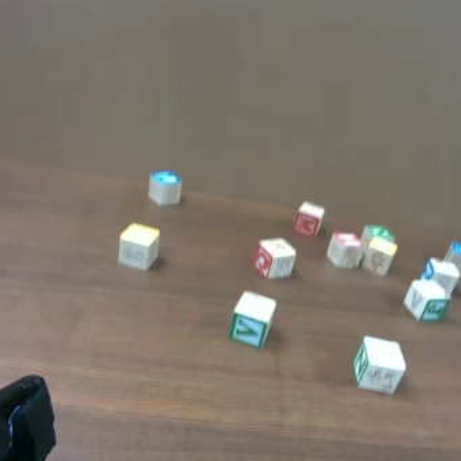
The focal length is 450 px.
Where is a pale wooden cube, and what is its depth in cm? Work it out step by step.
Location: (380, 364)
Endpoints: (374, 390), (385, 339)
Span in the image = √((385 - 374)² + (390 - 339)²) = 52 px
Real span ≈ 4.1 cm
Depth = focal length × real span / span in the image = 450 × 4.1 / 52 = 35.5 cm
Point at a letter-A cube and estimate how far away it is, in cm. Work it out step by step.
Location: (277, 253)
Endpoints: (274, 238), (274, 278)
Span in the image = 278 - 238 = 40 px
Real span ≈ 4.2 cm
Depth = focal length × real span / span in the image = 450 × 4.2 / 40 = 47.2 cm
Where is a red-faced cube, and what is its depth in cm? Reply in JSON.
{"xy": [307, 225], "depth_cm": 56.7}
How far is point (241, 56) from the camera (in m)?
0.542
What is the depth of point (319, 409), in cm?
32.6
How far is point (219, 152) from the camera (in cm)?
60.0
